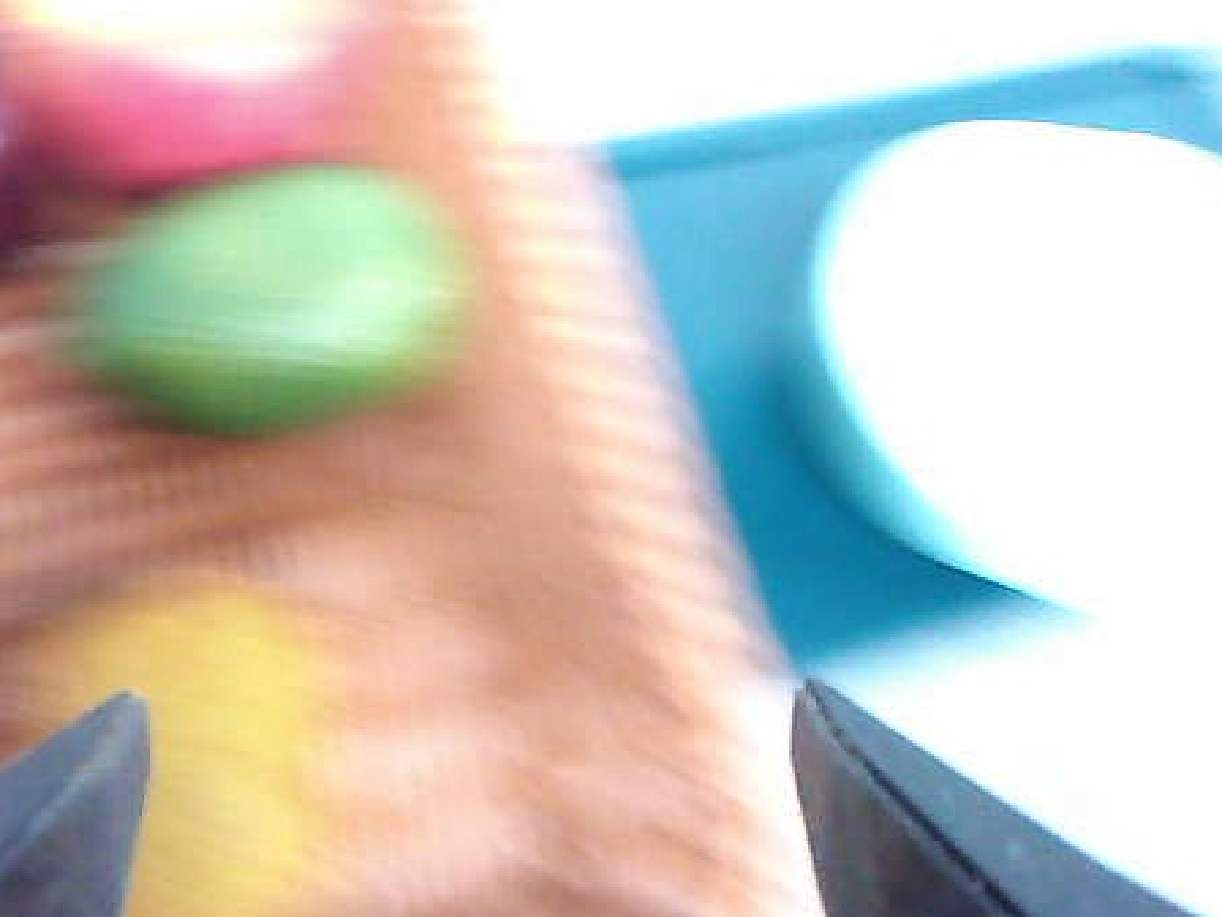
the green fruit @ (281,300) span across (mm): 54
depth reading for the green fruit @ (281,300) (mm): 252
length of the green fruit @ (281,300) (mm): 88
